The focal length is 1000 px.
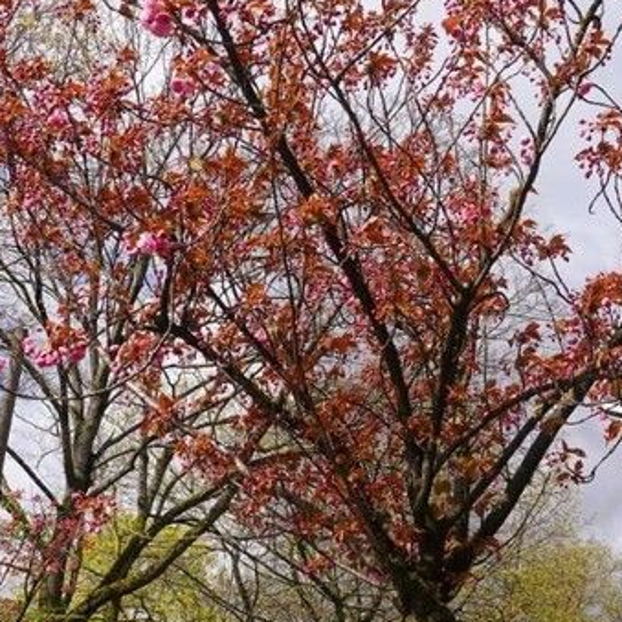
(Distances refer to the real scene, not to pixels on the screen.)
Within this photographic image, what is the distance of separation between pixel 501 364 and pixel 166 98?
3.10m

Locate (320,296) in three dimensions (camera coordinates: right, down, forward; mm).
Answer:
(64, -103, 6875)

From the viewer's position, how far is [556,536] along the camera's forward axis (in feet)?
86.2

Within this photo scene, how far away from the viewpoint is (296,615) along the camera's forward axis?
1773 cm

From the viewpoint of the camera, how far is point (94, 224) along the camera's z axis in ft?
20.8

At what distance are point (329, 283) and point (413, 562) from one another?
1988mm

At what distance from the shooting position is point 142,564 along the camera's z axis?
60.4 feet

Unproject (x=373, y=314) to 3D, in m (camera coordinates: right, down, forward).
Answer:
(0.34, 0.02, 5.50)

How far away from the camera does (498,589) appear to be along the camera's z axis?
20.0 m

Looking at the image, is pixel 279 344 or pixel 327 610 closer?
pixel 279 344

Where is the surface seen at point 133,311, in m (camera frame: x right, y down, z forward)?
(-1.03, 0.00, 5.89)

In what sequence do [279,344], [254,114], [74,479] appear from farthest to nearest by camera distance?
[74,479], [279,344], [254,114]

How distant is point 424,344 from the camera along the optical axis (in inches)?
253

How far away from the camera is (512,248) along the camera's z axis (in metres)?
6.34

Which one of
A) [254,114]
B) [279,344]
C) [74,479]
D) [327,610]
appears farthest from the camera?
[327,610]

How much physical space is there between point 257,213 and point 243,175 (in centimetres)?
26

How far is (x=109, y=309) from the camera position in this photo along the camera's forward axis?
746 cm

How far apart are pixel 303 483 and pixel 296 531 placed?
0.52 m

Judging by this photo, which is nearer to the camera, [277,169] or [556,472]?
[277,169]

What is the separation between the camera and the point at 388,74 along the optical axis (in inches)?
225

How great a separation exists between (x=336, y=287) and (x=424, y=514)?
1908mm

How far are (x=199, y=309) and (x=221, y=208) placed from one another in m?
1.05

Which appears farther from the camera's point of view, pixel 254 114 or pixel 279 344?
pixel 279 344
